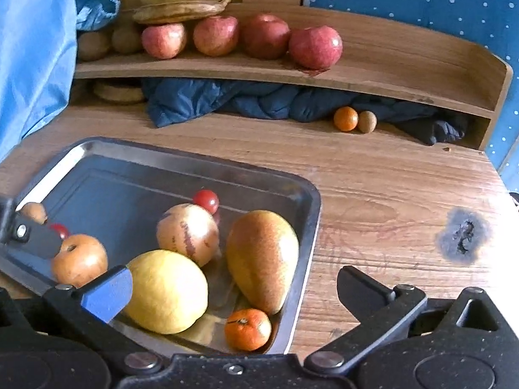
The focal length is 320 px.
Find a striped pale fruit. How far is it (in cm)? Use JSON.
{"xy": [189, 233], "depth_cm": 23.6}
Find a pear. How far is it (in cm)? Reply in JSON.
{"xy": [261, 256], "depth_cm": 21.0}
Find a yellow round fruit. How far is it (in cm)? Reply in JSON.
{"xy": [167, 290], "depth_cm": 18.7}
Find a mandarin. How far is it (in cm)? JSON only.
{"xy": [247, 328], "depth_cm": 19.2}
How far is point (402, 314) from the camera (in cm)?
7.2
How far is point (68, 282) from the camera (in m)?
0.21
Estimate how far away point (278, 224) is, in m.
0.22
